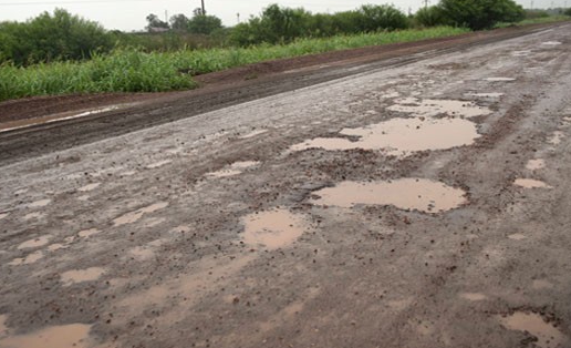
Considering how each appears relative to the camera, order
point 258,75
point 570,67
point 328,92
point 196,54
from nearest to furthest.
point 328,92
point 570,67
point 258,75
point 196,54

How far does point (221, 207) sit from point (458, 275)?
197 centimetres

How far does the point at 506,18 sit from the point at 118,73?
160 ft

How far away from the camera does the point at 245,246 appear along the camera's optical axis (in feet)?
10.9

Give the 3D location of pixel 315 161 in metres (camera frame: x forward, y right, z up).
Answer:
(5.19, 0.33, 0.14)

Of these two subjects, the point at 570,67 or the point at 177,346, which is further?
the point at 570,67

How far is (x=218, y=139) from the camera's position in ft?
20.9

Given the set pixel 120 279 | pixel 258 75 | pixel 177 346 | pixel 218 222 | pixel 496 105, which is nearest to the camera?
pixel 177 346

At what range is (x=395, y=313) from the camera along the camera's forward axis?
2.49 m

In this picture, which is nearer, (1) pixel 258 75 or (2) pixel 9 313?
(2) pixel 9 313

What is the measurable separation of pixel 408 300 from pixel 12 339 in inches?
80.9

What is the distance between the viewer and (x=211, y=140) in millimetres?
6334

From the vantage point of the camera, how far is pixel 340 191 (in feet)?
14.1

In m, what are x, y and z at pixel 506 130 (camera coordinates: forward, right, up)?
(6.13, 2.84, 0.56)

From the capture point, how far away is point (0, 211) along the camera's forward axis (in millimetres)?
4155

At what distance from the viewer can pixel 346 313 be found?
2507 millimetres

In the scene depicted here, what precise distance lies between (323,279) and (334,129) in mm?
3998

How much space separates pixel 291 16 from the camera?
38.1 m

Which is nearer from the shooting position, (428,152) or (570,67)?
(428,152)

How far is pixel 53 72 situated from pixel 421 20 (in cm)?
4112

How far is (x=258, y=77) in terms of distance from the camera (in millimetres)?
14315

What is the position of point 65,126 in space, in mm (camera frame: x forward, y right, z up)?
(7914, -3674, 788)

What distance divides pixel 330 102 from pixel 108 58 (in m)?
8.13
